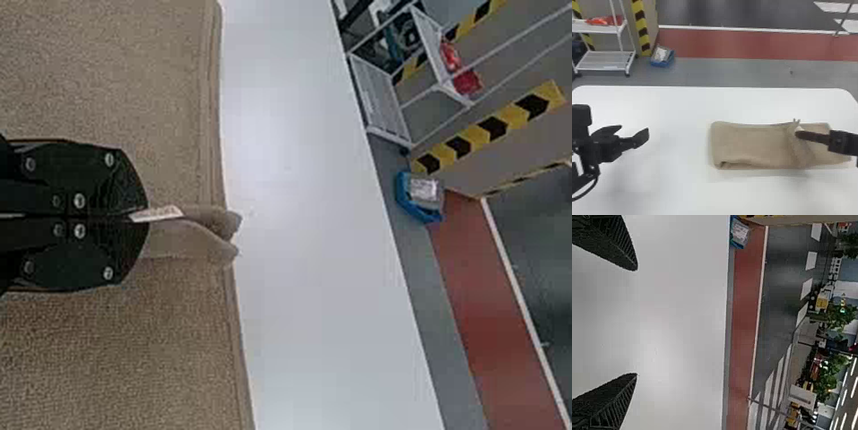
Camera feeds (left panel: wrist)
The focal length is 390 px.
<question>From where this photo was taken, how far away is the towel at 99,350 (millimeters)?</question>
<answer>Close to 205 mm.</answer>
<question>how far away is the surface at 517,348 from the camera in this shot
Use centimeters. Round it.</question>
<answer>It's about 232 cm away.</answer>
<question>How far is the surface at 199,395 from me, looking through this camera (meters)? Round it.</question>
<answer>Approximately 0.23 m.</answer>
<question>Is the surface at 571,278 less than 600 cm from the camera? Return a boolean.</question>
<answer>true</answer>
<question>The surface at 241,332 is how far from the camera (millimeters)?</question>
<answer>It's 276 mm away.</answer>
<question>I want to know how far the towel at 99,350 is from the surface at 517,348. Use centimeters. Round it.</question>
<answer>Around 267 cm, point to point.</answer>
